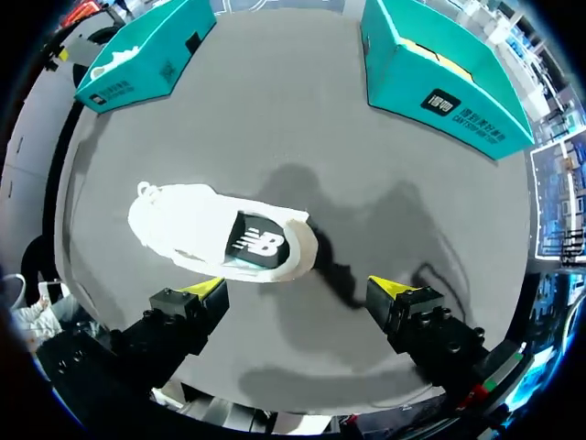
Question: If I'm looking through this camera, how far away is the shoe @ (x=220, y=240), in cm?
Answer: 17.6 centimetres

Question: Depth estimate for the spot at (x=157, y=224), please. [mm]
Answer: 184 millimetres

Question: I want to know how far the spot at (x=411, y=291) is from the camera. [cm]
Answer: 8.0 centimetres

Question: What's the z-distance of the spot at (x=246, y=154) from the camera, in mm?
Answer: 278 millimetres

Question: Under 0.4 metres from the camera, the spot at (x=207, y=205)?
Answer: Yes

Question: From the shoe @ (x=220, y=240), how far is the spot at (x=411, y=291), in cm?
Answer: 16.3 centimetres

